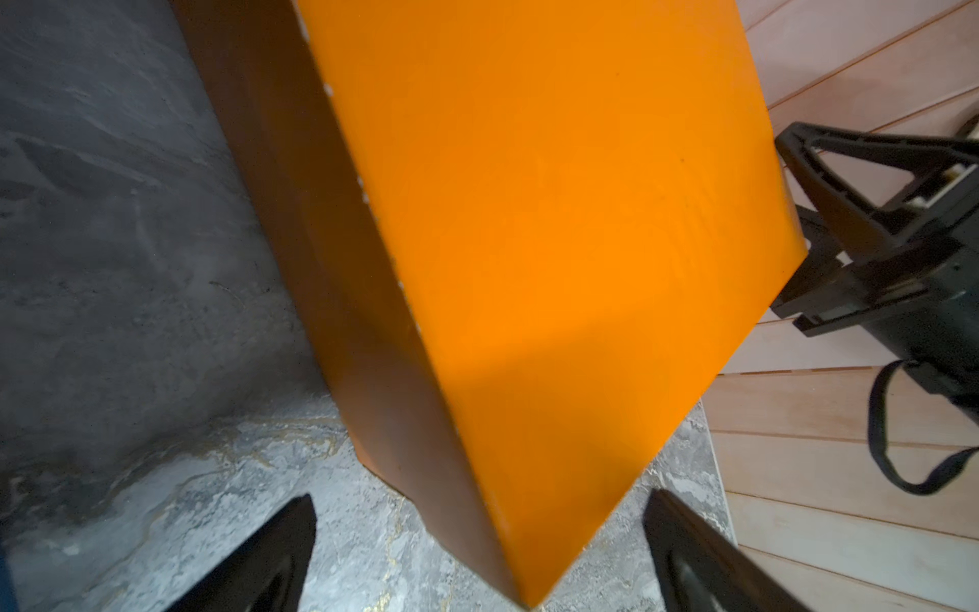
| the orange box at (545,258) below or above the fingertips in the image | Above |
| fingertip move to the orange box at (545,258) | Right by 14mm, up by 64mm, forward by 9mm |
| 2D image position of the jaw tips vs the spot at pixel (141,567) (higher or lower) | Higher |
